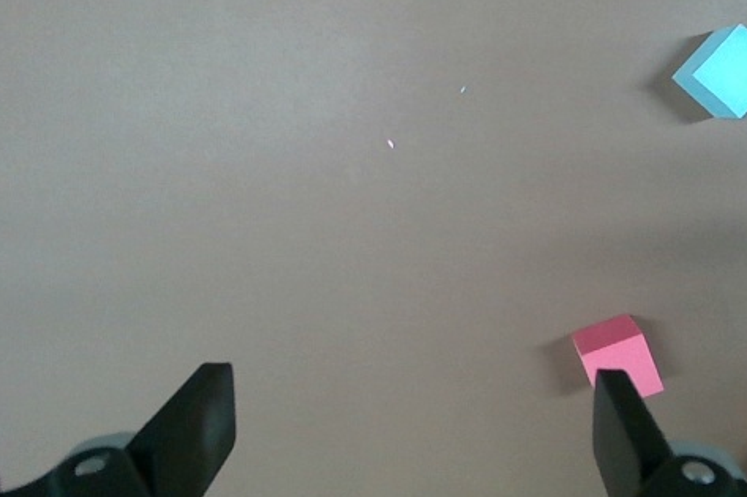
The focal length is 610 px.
Query: I'm aiming for the pink block located at (611, 344): left or right from here?
Result: Right.
Query: Distance from the jaw tips to the pink block located at (611, 344) along the approach axis?
Result: Approximately 39.0 cm.
